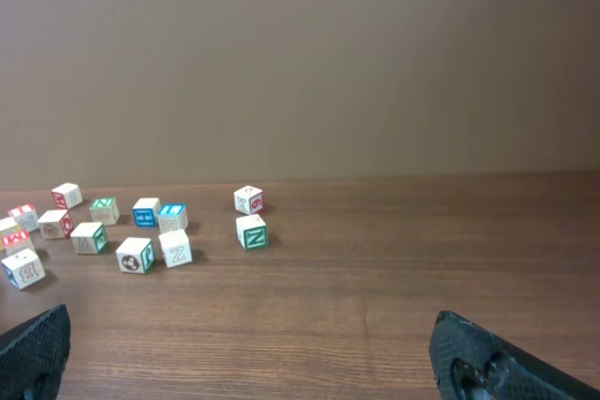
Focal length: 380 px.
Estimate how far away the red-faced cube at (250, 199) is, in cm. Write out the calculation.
Actual size ~ 4.1 cm
Edge pixels: (234, 202), (263, 198)
Size in the image = sqrt((263 - 234)**2 + (202 - 198)**2) = 29 px
Depth = focal length * actual size / size in the image = 380 * 4.1 / 29 = 53.7 cm
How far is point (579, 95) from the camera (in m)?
0.539
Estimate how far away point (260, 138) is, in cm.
61.0
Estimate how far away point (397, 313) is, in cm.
34.2
